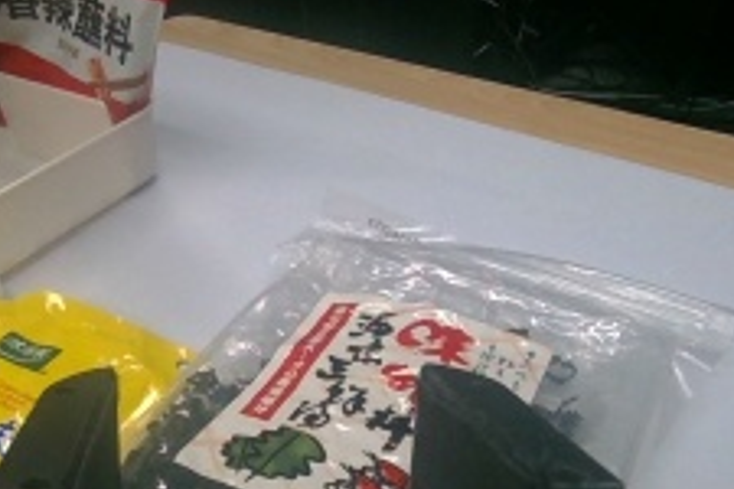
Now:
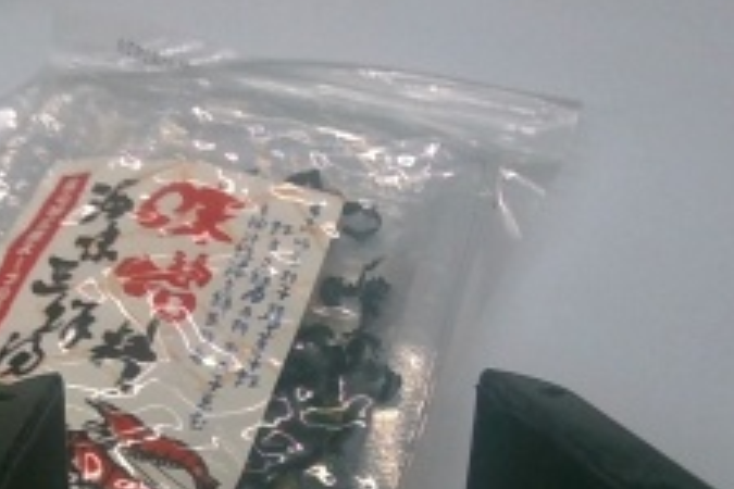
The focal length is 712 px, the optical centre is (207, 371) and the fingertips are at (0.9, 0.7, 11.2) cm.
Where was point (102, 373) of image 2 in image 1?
[374, 435]
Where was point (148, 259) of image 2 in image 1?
[405, 367]
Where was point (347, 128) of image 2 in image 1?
[553, 302]
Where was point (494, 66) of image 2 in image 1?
[669, 277]
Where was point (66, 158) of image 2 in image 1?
[336, 291]
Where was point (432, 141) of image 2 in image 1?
[620, 321]
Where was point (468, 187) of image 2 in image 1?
[650, 356]
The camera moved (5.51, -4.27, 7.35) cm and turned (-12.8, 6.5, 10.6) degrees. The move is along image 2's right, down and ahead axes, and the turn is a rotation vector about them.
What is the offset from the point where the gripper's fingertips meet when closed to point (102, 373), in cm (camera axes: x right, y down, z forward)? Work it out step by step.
Match in image 1: (374, 435)
Lens distortion: small
Corrected for the turn = (374, 435) rotated by (12.8, -6.5, -10.6) degrees = (286, 252)
Disparity in x = 286 - 102 = 184 px
Pixels from centre = 286 - 207 = 79 px
Depth = (focal length * move right - pixels from centre * move ahead) / disparity = (712 * 5.51 - 79 * 7.35) / 184 = (3923.12 - 580.65) / 184 = 3342.47 / 184 = 18.2 cm
Right of the camera = (x - centre x) * depth / focal length = (102 - 207) * 18.2 / 712 = -2.7 cm
Down from the camera = (y - centre y) * depth / focal length = (373 - 371) * 18.2 / 712 = 0.1 cm
From the fingertips = (right, down, depth) - fingertips = (-2.7, 0.1, 18.2) - (0.9, 0.7, 11.2) = (-3.6, -0.6, 7.0) cm
Between the fingers? no
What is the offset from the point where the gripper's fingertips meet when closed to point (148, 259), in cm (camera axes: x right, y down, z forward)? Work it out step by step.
Match in image 1: (405, 367)
Lens distortion: small
Corrected for the turn = (405, 367) rotated by (12.8, -6.5, -10.6) degrees = (306, 178)
Disparity in x = 306 - 148 = 158 px
Pixels from centre = 306 - 207 = 99 px
Depth = (focal length * move right - pixels from centre * move ahead) / disparity = (712 * 5.51 - 99 * 7.35) / 158 = (3923.12 - 727.65) / 158 = 3195.47 / 158 = 20.2 cm
Right of the camera = (x - centre x) * depth / focal length = (148 - 207) * 20.2 / 712 = -1.7 cm
Down from the camera = (y - centre y) * depth / focal length = (259 - 371) * 20.2 / 712 = -3.2 cm
From the fingertips = (right, down, depth) - fingertips = (-1.7, -3.2, 20.2) - (0.9, 0.7, 11.2) = (-2.6, -3.9, 9.0) cm
Between the fingers? no
